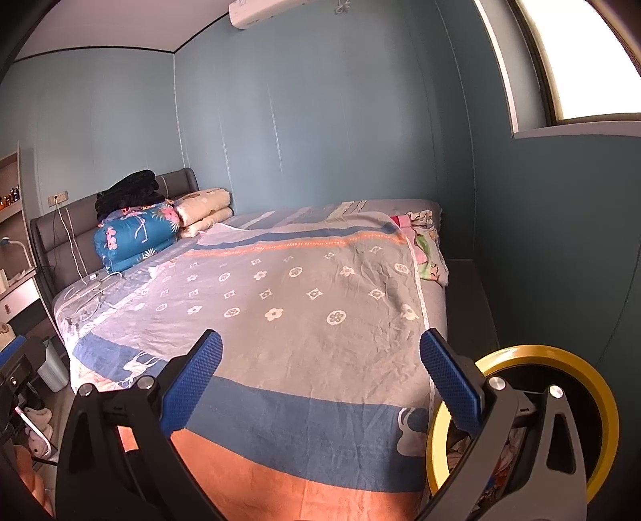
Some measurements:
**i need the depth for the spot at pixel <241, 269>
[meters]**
0.860 m

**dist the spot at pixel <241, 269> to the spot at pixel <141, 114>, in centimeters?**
235.2 cm

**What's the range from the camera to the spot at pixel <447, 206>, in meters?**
1.552 m

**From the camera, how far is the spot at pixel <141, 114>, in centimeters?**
167.6 cm

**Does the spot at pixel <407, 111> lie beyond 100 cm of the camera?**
yes

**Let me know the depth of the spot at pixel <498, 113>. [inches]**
28.0 in

